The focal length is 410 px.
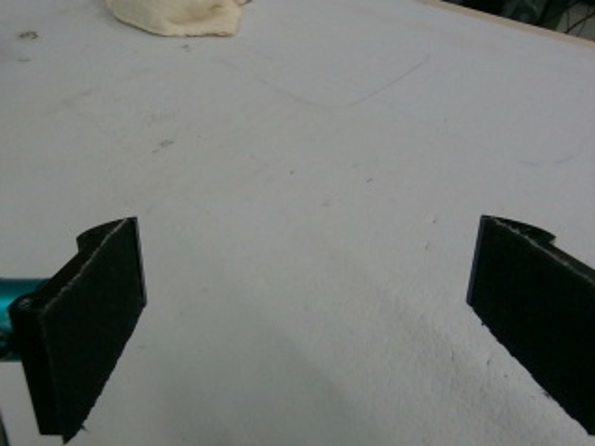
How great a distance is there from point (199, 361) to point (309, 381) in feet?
0.139

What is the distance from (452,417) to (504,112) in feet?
0.731

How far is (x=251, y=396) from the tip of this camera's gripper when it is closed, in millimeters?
67

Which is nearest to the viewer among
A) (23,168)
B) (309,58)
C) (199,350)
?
(199,350)

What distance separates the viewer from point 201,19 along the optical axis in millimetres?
373

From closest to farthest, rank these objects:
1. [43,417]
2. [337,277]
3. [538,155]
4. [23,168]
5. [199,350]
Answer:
[43,417]
[199,350]
[337,277]
[23,168]
[538,155]

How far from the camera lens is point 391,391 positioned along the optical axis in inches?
5.90

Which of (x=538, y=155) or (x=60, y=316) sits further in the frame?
(x=538, y=155)

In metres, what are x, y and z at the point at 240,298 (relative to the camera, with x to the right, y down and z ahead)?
(-0.025, 0.032, 0.173)

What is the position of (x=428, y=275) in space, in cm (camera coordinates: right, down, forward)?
(5.8, 2.4, 18.7)

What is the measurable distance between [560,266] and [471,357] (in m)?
0.096

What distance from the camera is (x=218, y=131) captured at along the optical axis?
0.852 feet

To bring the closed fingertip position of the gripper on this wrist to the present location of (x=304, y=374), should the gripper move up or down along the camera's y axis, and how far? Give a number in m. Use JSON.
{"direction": "down", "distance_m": 0.050}

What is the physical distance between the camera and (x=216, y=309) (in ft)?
0.553

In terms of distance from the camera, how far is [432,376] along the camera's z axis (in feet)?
0.508

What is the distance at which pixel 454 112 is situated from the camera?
0.288 meters

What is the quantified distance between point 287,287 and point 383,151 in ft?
0.386

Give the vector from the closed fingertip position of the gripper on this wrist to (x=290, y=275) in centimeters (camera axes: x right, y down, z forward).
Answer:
(-0.2, 1.8, 7.0)

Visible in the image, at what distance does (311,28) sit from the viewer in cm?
38.3

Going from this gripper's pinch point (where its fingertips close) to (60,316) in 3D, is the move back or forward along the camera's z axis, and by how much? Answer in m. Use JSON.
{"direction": "back", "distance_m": 0.050}

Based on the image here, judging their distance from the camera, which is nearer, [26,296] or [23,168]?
[26,296]

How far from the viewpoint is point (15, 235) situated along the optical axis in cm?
19.1

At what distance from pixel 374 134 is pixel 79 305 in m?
0.226

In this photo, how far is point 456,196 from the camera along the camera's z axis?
0.226m

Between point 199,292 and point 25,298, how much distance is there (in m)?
0.114

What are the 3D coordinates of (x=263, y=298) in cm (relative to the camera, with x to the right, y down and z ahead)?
(-1.5, 3.2, 17.4)

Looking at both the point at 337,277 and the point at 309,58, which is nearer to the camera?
the point at 337,277
